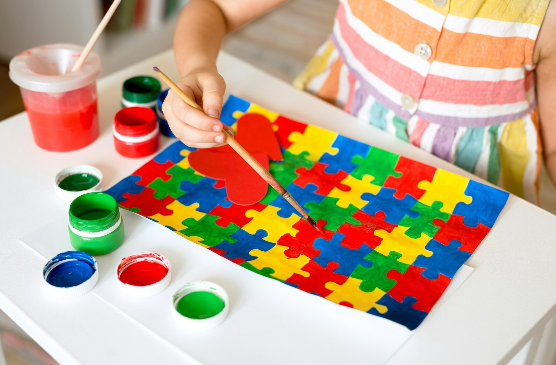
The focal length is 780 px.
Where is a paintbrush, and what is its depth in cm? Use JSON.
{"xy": [244, 155], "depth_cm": 56.3}
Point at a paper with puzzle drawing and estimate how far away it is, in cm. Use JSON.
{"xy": [354, 207], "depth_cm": 60.8}
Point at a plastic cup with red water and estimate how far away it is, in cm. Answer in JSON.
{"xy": [58, 94], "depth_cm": 61.8}
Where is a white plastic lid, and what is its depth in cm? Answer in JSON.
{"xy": [54, 68], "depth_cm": 65.0}
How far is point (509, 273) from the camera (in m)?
0.567
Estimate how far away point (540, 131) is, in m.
0.701
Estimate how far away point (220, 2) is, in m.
0.730
